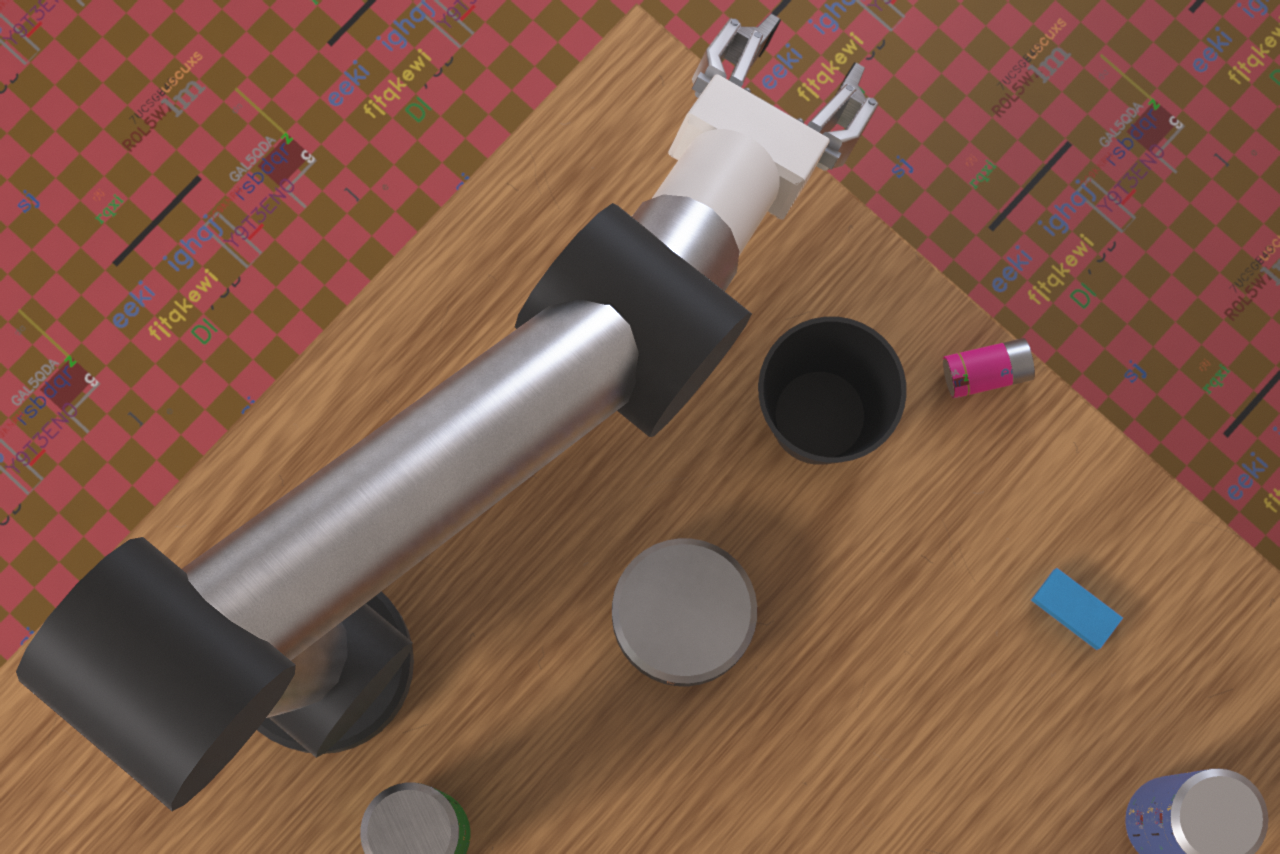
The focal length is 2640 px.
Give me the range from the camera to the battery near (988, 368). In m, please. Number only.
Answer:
1.57
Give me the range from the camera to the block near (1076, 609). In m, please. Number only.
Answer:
1.56
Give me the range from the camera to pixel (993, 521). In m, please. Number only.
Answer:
1.58
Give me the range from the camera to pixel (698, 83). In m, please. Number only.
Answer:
1.48
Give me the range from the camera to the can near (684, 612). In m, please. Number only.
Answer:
1.54
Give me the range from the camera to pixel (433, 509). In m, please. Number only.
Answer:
1.21
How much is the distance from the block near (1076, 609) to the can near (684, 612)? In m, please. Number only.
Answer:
0.23
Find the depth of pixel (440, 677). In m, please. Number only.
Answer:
1.56
